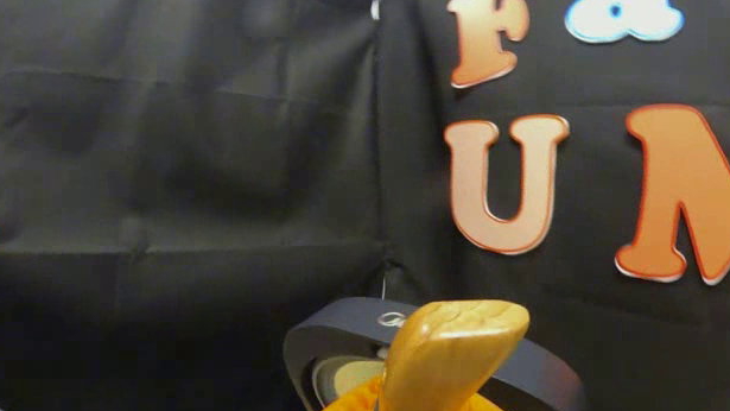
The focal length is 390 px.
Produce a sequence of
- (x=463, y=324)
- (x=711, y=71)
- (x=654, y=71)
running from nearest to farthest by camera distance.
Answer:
(x=463, y=324)
(x=711, y=71)
(x=654, y=71)

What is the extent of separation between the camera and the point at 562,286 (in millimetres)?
577

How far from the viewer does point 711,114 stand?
1.221 feet

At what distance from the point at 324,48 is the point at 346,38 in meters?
0.092

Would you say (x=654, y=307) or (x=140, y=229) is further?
(x=140, y=229)

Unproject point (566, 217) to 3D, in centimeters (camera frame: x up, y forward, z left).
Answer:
(-2.4, 57.8, -33.7)

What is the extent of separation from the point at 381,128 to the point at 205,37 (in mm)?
502

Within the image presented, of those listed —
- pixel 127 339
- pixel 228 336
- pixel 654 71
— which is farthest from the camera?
pixel 228 336

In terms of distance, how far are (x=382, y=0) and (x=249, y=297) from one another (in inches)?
38.47

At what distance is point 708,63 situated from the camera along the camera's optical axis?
1.202 feet

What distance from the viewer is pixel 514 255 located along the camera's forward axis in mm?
660

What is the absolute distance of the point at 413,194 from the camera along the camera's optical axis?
846mm

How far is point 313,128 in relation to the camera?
922 millimetres

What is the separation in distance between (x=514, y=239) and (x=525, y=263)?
0.054 meters

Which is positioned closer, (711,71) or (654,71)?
(711,71)

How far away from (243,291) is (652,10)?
1.028 meters

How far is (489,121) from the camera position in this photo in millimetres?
713

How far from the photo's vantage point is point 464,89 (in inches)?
30.21

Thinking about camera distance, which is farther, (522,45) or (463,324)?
(522,45)

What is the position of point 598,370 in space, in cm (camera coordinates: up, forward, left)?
(-31.7, 49.7, -38.3)

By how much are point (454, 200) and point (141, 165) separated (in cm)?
64.7

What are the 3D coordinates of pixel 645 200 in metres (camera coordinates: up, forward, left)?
(0.010, 0.467, -0.422)

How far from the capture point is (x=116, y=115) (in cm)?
63.1
